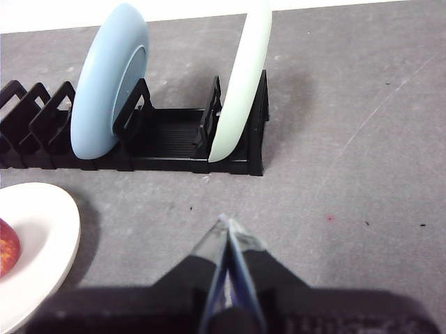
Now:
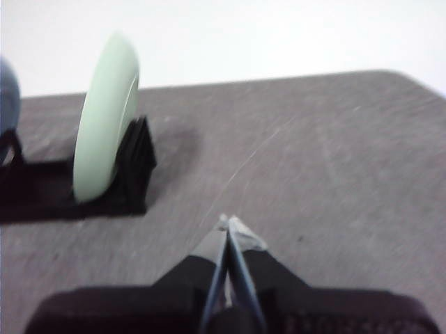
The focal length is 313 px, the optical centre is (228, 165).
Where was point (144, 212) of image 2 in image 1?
[262, 173]
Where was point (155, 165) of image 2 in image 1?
[268, 119]
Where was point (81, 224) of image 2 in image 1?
[208, 177]
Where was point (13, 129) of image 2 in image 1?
[143, 78]
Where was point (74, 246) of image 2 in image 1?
[205, 199]
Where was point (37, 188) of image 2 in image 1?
[166, 136]
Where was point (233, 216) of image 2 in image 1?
[351, 189]
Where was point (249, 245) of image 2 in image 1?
on the gripper
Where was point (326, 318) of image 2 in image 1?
on the gripper
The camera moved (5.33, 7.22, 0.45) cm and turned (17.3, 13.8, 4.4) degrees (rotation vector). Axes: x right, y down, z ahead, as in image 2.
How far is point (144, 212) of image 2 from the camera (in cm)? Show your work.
In image 1: (262, 173)
Lens distortion: small
With the camera's turn undone = (262, 173) rotated by (-17.3, -13.8, -4.4) degrees = (190, 272)
Parallax in y = 272 - 212 = 60 px
Pixels from centre = 272 - 165 = 107 px
Depth = (focal length · move down - pixels from centre · move ahead) / parallax = (313 · 7.22 - 107 · 0.45) / 60 = (2259.86 - 48.15) / 60 = 2211.71 / 60 = 36.9 cm
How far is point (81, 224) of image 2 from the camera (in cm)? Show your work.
In image 1: (208, 177)
Lens distortion: small
With the camera's turn undone = (208, 177) rotated by (-17.3, -13.8, -4.4) degrees = (130, 284)
Parallax in y = 284 - 224 = 60 px
Pixels from centre = 284 - 165 = 119 px
Depth = (focal length · move down - pixels from centre · move ahead) / parallax = (313 · 7.22 - 119 · 0.45) / 60 = (2259.86 - 53.55) / 60 = 2206.31 / 60 = 36.8 cm
